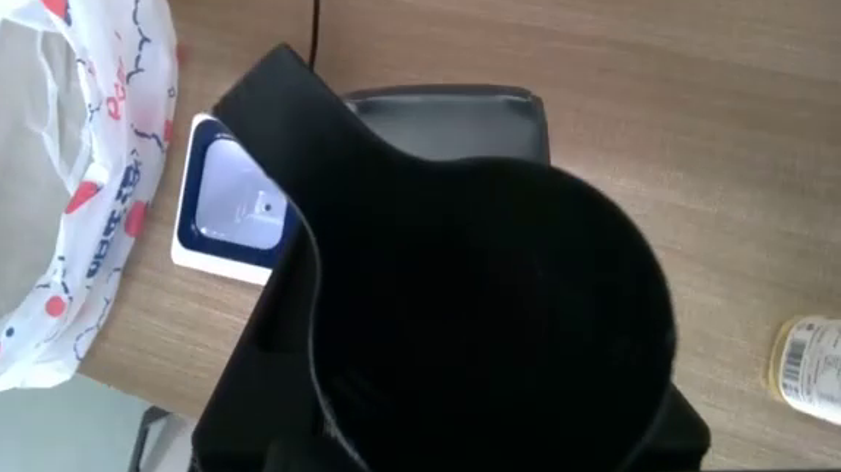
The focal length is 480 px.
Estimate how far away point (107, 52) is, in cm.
33.5
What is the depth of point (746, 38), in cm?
32.3
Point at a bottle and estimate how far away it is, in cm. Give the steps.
Location: (810, 364)
Edges: (803, 317), (803, 412)
Size in pixels = 412 - 317 = 95 px
True size ≈ 5.7 cm
Distance = focal length × true size / size in pixels = 480 × 5.7 / 95 = 28.8 cm
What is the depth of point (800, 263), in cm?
29.6
